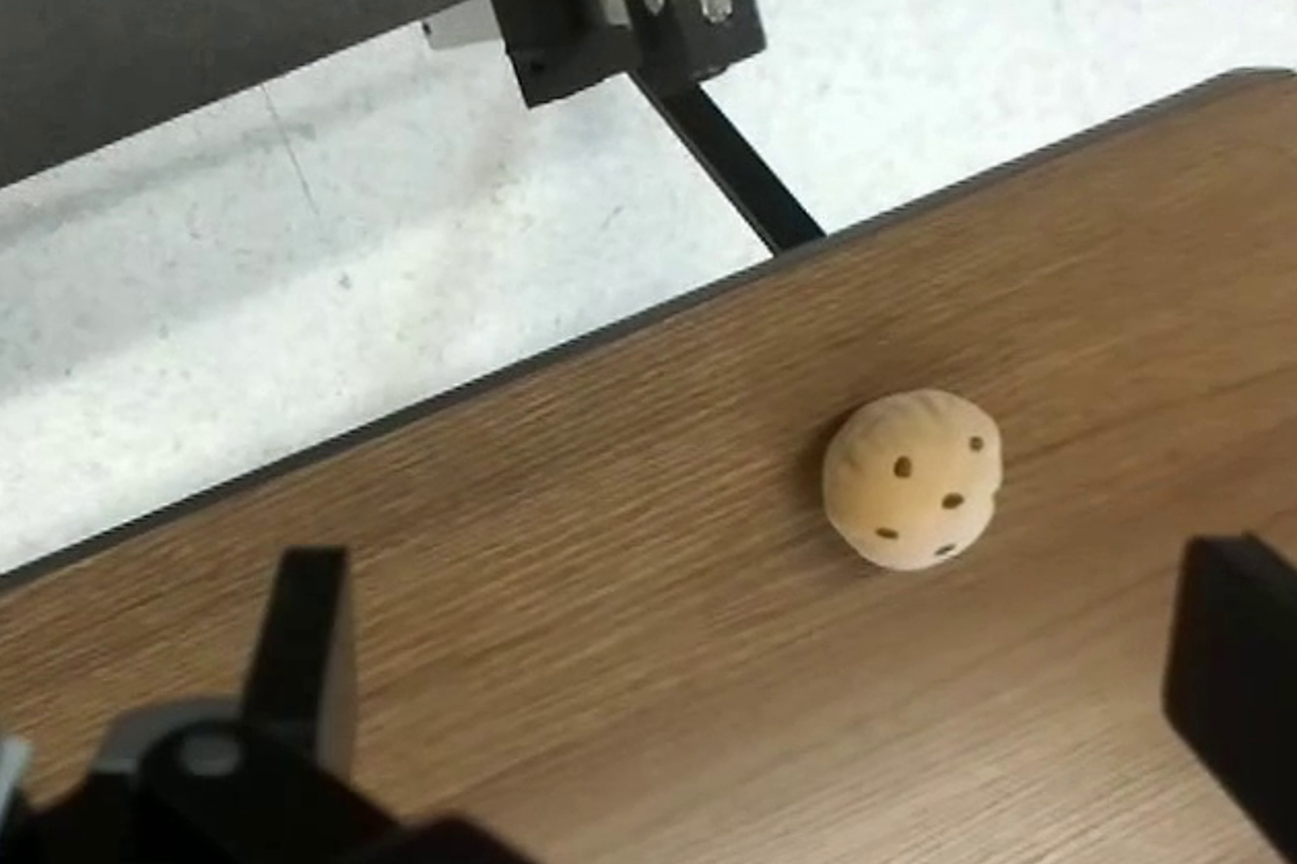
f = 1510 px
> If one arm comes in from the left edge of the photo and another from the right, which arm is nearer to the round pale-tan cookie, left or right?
Right.
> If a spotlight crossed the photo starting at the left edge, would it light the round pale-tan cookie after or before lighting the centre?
After.
